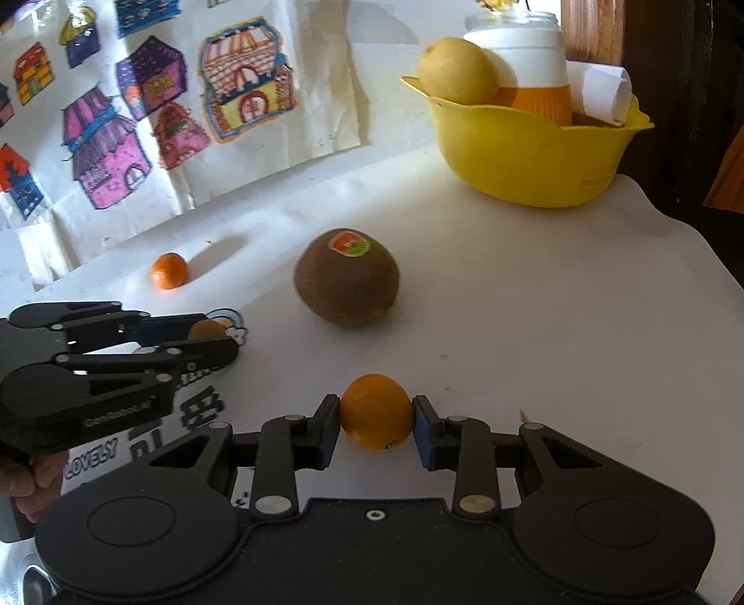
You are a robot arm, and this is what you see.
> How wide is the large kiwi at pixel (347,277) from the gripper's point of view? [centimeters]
6cm
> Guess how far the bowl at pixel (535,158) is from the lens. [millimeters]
205mm
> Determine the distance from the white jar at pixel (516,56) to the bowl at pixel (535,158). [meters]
0.08m
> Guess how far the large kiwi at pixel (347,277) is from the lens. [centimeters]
18cm
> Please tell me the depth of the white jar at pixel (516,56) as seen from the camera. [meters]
0.18m
